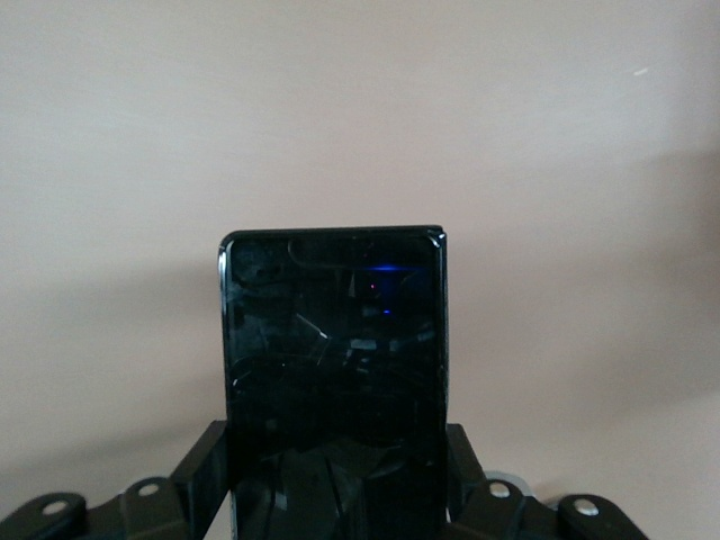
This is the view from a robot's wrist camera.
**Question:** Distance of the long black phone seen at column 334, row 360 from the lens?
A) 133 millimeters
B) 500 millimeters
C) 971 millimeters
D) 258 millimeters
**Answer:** A

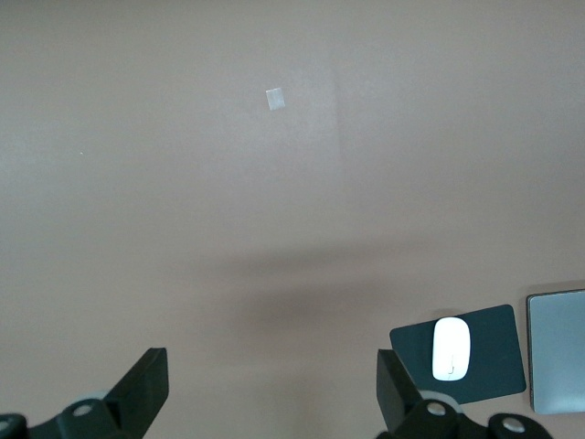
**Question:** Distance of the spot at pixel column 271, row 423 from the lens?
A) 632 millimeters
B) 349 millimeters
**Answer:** A

